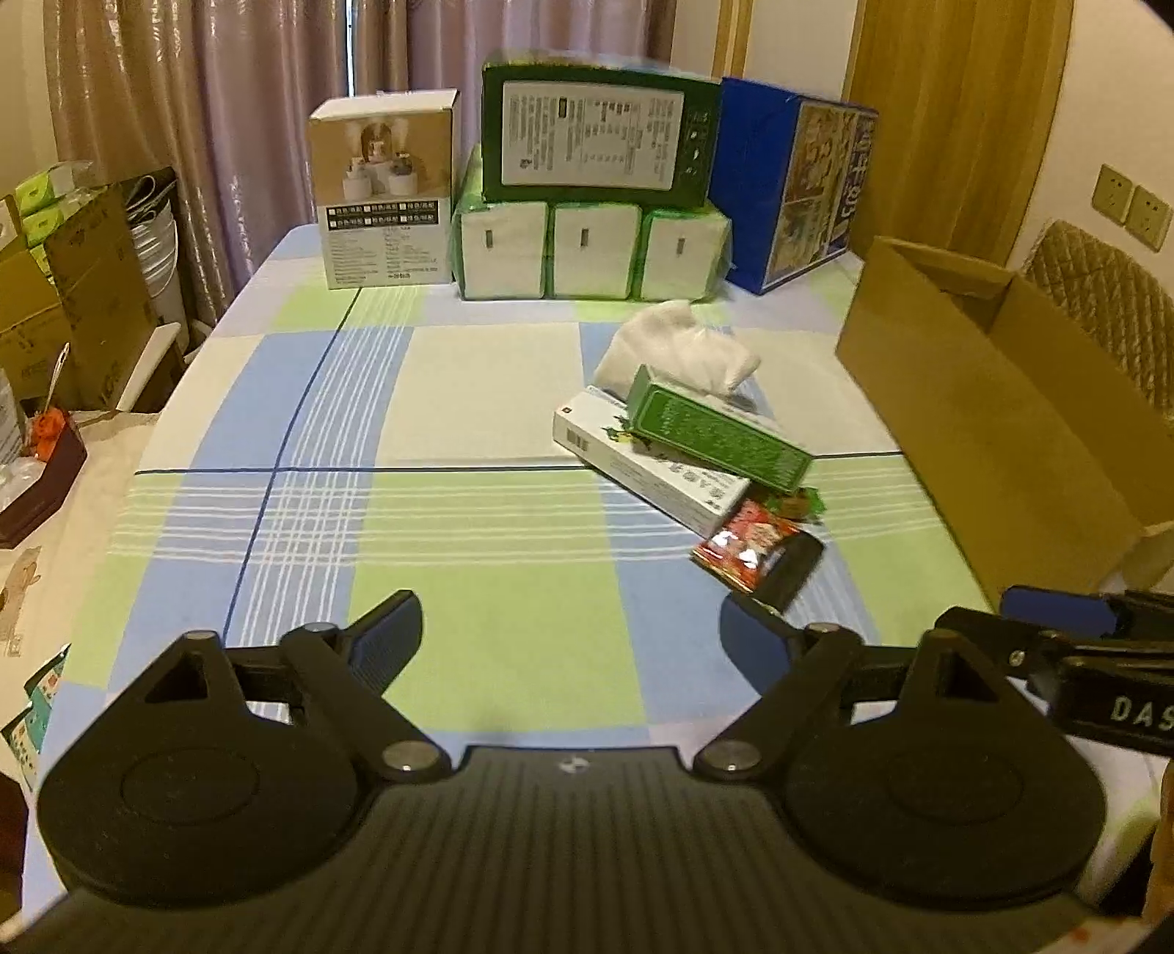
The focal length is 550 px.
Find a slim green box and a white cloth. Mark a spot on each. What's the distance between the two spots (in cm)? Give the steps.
Slim green box: pixel (723, 435), depth ≈ 31.1 cm
White cloth: pixel (666, 339), depth ≈ 36.1 cm
Difference in the image plane ≈ 7.2 cm
Depth difference = 36.1 - 31.1 = 5.0 cm
Straight-line distance = √(difference in the image plane² + depth difference²) = √(7.2² + 5.0²) = 8.8 cm
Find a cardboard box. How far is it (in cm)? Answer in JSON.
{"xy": [1041, 455], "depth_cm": 23.8}
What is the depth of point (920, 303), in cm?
34.2
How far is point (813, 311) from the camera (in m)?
0.538
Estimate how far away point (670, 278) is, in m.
0.498
